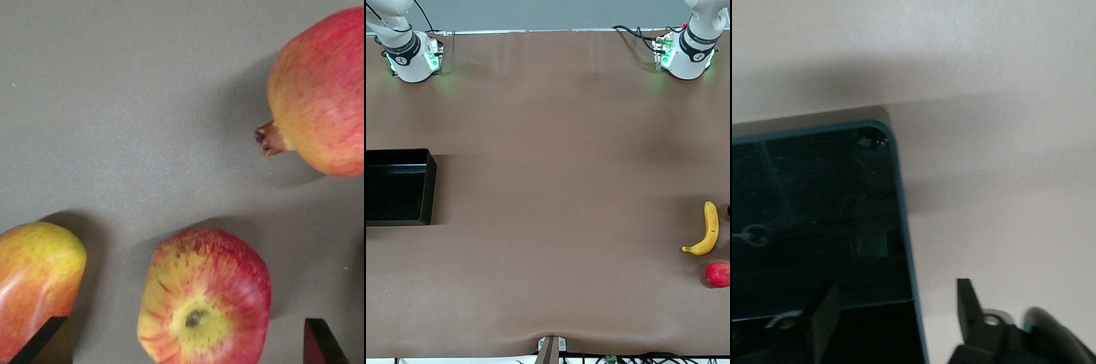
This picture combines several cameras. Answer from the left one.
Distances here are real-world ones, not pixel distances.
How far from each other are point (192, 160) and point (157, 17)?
84 mm

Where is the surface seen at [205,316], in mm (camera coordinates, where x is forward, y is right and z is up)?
(180, 11, -62)

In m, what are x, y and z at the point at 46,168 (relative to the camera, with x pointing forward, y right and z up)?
(0.249, -0.083, 0.008)

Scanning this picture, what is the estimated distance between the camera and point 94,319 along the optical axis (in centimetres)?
25.5

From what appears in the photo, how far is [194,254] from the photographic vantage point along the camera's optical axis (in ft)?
0.59

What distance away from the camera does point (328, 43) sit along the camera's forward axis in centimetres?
15.4

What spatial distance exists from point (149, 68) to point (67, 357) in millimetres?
157

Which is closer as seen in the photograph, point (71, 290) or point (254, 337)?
point (254, 337)

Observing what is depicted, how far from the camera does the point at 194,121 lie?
0.756 feet

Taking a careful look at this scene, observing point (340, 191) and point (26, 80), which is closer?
point (340, 191)

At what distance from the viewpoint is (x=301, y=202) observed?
0.23 metres

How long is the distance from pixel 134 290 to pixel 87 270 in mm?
32

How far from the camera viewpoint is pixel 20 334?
8.16 inches

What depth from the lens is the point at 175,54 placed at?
0.23 metres

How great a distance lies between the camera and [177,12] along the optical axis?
0.23 meters

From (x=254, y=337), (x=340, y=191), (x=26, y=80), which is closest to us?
(x=254, y=337)

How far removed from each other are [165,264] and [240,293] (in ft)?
0.12

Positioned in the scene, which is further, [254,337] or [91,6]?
[91,6]

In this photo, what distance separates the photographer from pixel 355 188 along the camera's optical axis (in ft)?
0.72

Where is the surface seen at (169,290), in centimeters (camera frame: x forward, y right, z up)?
(17.5, -0.5, -4.8)

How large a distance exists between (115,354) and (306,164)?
170 millimetres

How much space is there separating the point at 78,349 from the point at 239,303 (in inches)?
5.44

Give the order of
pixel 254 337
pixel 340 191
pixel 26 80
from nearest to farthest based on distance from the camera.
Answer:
1. pixel 254 337
2. pixel 340 191
3. pixel 26 80
